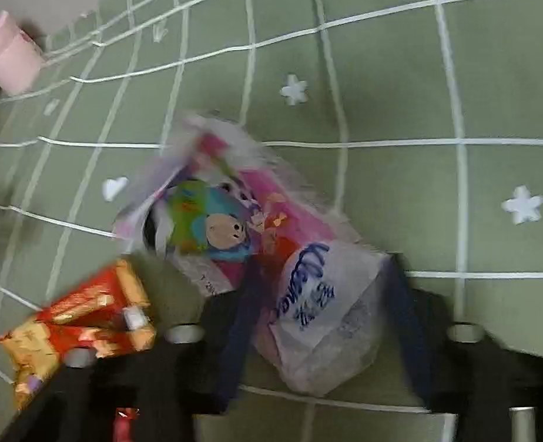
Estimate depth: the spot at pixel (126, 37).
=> 21.6 cm.
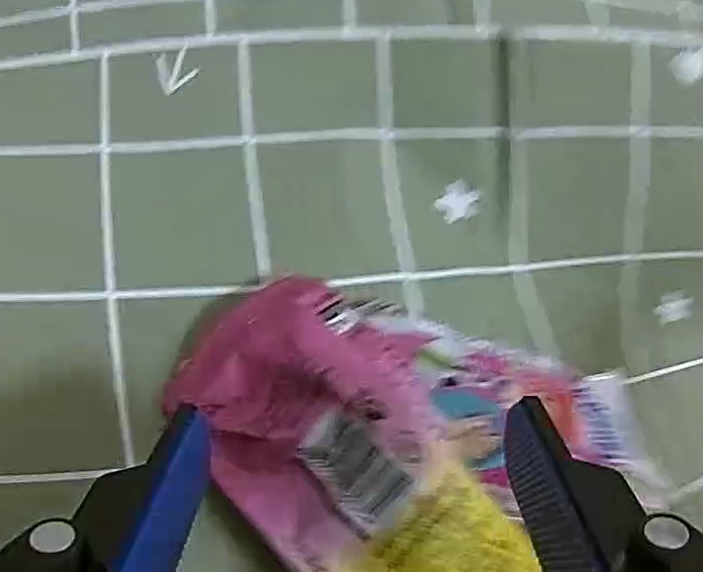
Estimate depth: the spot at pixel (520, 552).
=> 12.8 cm.
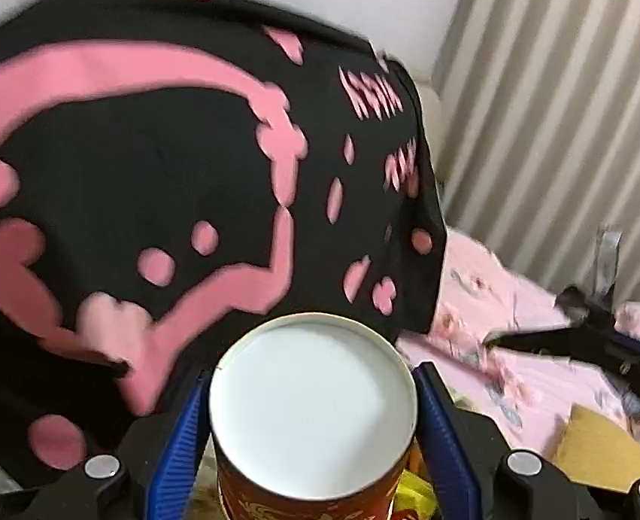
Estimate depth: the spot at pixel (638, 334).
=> 137.9 cm.
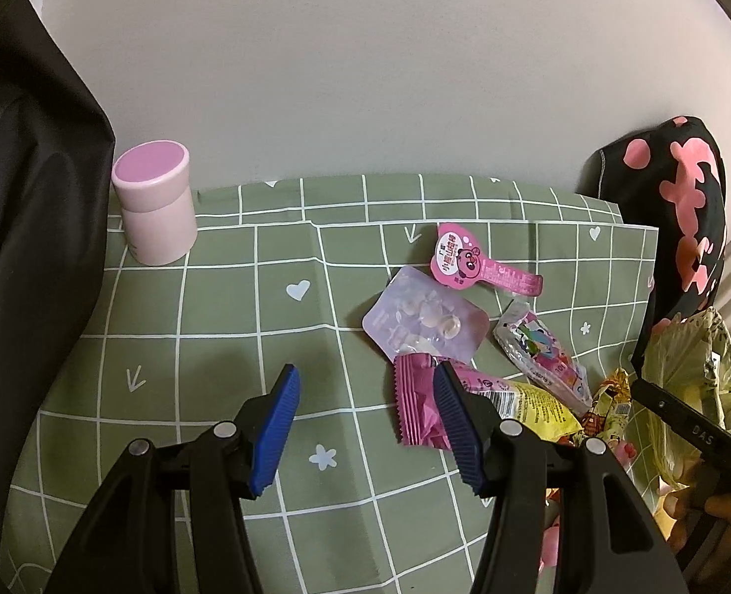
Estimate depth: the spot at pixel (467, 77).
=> 16.8 cm.
